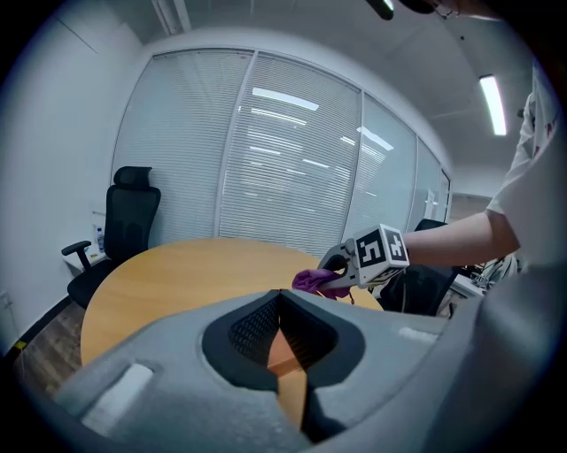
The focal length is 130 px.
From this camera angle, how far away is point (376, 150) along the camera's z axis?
1134 millimetres

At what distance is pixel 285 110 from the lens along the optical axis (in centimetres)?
89.7

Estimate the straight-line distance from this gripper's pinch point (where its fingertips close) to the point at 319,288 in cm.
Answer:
21.9

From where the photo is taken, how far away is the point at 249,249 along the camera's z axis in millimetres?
768

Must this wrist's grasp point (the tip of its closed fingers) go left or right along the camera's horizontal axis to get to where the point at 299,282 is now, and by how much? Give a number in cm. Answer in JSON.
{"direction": "right", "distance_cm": 3.3}

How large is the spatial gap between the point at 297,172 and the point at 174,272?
3.315 ft

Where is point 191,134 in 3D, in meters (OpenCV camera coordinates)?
(-0.696, -0.688, 0.799)

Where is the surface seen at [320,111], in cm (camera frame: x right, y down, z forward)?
(33.3, -99.1, 95.1)

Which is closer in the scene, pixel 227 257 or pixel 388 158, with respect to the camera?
pixel 227 257

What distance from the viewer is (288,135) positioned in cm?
95.1

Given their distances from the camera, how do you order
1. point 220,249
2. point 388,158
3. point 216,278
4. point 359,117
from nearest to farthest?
point 216,278 → point 220,249 → point 359,117 → point 388,158

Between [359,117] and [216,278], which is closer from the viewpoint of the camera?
[216,278]

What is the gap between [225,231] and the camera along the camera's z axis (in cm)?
100.4

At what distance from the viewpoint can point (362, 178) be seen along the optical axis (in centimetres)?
115.6

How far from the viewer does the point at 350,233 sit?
124.2cm

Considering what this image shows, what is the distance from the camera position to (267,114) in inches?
34.64

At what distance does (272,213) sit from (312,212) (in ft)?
1.123

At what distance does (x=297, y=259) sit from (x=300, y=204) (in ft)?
1.654

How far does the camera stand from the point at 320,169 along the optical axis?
3.482 ft

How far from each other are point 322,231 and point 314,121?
97.2cm

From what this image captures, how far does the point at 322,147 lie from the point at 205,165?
95.3cm

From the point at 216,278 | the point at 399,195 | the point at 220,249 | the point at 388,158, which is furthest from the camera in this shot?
the point at 399,195

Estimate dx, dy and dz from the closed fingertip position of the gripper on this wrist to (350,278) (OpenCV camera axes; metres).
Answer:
(0.125, 0.053, 0.125)

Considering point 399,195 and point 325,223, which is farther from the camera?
point 399,195

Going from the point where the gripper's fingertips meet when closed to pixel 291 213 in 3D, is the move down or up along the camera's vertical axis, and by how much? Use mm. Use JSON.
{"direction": "up", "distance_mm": 139}

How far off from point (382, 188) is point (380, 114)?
88.4 centimetres

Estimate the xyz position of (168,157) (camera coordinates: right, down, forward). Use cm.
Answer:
(-88.7, -51.9, 79.6)
